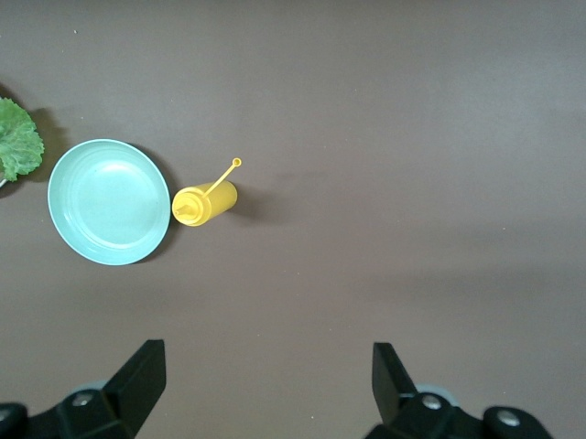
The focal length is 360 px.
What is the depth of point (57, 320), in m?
0.62
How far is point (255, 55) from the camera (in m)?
0.52
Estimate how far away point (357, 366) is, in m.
0.60
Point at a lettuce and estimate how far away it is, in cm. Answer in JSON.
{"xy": [18, 138], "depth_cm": 53.4}
